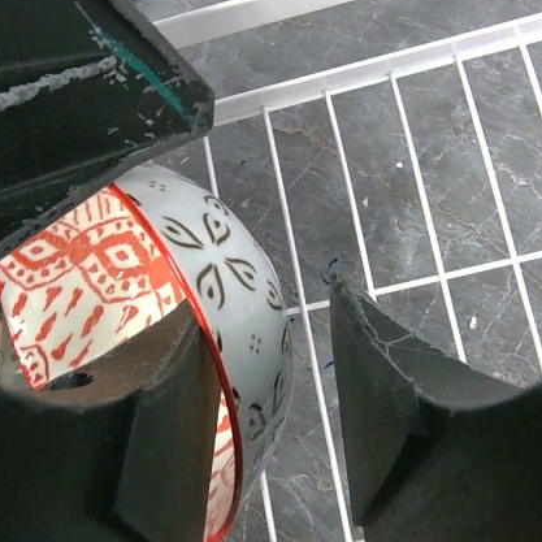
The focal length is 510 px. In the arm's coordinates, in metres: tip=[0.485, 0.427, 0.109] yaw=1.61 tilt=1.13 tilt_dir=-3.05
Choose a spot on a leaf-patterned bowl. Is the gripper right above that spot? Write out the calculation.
Leaf-patterned bowl: at (228, 276)
Going straight down, the gripper lands at: (278, 288)
Gap right in the picture ≈ -0.009 m
Gap up in the picture ≈ -0.001 m
Picture right, in the arm's axes = (cos(yaw), sin(yaw)) = (cos(1.61), sin(1.61)) = (-0.039, 0.999)
Picture up, in the arm's axes = (-sin(yaw), cos(yaw)) = (-0.999, -0.039)
Move = gap right * picture right + gap up * picture up = -0.009 * (-0.039, 0.999) + (-0.001) * (-0.999, -0.039) = (0.001, -0.009) m
Goal = tip + move = (0.485, 0.427) + (0.001, -0.009) = (0.486, 0.418) m
Distance to move = sqrt(0.001^2 + (-0.009)^2) = 0.009 m
Lined up (within 0.02 m)? 0.009 < 0.02, so yes
